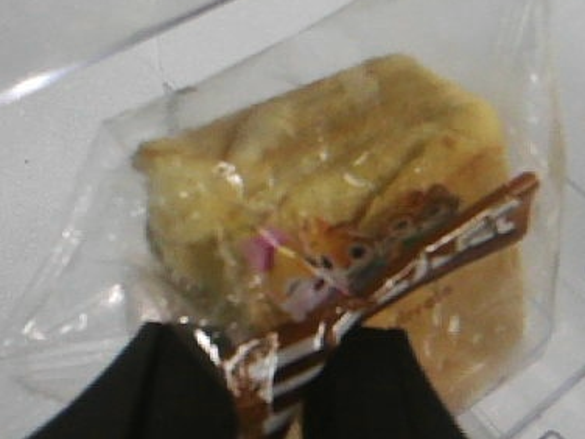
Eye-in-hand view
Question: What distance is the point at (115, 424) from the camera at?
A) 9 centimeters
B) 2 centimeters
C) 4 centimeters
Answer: A

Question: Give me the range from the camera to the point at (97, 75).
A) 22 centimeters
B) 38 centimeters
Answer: B

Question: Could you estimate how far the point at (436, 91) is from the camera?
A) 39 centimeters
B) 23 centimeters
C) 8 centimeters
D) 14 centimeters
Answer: D

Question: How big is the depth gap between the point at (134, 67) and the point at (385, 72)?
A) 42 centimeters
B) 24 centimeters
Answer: B

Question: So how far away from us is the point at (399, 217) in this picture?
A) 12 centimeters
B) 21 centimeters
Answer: A

